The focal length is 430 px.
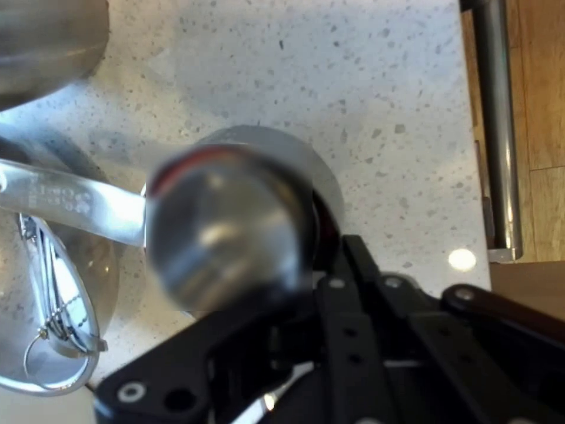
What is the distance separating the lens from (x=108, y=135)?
247mm

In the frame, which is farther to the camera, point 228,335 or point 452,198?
point 452,198

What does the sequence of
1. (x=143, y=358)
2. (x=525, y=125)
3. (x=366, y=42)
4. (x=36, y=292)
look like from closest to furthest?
(x=143, y=358)
(x=366, y=42)
(x=36, y=292)
(x=525, y=125)

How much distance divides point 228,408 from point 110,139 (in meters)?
0.19

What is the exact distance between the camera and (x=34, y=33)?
0.17m

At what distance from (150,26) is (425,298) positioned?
17.8 centimetres

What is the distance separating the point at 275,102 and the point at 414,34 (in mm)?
67

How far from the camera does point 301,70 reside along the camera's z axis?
0.652ft

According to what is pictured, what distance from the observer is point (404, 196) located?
0.21m

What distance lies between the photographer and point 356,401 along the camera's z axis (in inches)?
2.93

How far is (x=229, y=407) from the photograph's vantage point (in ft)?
0.34

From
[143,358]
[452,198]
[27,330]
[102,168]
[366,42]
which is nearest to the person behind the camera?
[143,358]

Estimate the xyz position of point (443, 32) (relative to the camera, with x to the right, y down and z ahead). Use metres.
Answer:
(0.064, -0.072, 0.176)

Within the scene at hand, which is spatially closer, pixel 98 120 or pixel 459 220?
pixel 459 220

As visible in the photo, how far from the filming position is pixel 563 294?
1.140ft

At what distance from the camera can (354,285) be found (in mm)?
126

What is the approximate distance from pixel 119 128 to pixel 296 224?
14.0 centimetres

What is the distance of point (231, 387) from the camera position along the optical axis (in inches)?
4.07

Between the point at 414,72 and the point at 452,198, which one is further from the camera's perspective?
the point at 452,198

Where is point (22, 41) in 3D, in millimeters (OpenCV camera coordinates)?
(-105, -69, 170)

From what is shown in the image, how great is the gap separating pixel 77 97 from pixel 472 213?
219 millimetres

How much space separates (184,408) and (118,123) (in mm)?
193

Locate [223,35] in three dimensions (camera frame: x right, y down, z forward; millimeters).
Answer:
(-27, -83, 201)
